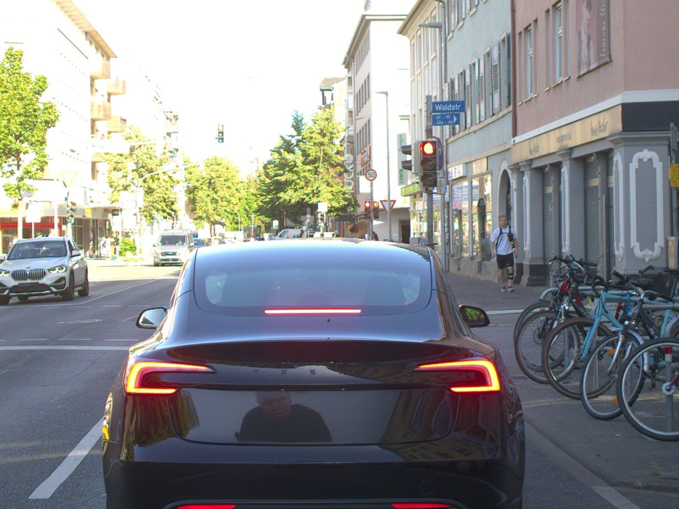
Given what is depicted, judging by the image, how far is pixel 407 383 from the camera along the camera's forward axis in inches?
220

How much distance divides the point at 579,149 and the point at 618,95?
10.6 ft

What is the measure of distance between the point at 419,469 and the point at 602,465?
3.86 metres

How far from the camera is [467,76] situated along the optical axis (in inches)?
2072

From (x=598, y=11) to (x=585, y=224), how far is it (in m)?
4.79

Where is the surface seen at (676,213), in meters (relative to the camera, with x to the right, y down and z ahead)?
(6.26, -0.76, 27.14)

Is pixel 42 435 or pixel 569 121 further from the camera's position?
pixel 569 121

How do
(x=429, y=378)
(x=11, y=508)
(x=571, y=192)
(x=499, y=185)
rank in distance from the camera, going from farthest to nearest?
1. (x=499, y=185)
2. (x=571, y=192)
3. (x=11, y=508)
4. (x=429, y=378)

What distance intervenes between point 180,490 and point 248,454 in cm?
30

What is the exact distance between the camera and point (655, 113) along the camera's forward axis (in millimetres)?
27197

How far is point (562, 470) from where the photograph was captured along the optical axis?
365 inches

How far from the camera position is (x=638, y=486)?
8556 mm

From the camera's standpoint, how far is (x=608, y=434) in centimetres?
1065

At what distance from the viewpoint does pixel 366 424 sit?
18.8 feet

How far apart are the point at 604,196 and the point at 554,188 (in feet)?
16.3

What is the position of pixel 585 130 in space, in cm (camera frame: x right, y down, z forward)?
(536, -269, 3180)

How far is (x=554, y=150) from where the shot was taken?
35.6 meters

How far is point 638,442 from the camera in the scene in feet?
33.6

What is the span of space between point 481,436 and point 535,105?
33.4m

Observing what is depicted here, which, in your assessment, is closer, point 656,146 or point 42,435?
point 42,435

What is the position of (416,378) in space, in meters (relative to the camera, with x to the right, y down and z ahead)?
(0.29, 0.47, 5.55)

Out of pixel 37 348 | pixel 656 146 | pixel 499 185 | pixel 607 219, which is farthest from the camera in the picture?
pixel 499 185

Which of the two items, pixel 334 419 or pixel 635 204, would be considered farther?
pixel 635 204
